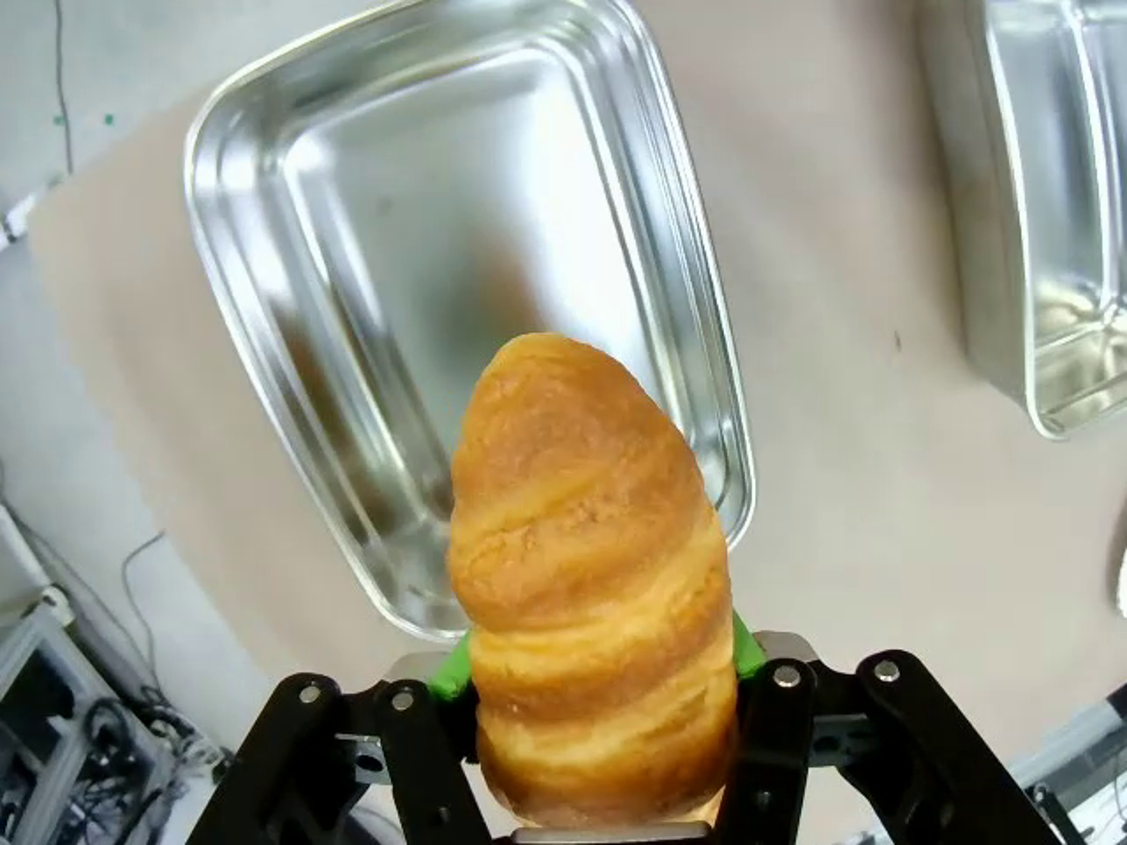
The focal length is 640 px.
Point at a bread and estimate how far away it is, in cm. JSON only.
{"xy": [589, 555], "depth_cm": 9.3}
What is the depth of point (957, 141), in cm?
18.3
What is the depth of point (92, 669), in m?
1.27
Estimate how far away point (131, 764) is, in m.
1.25
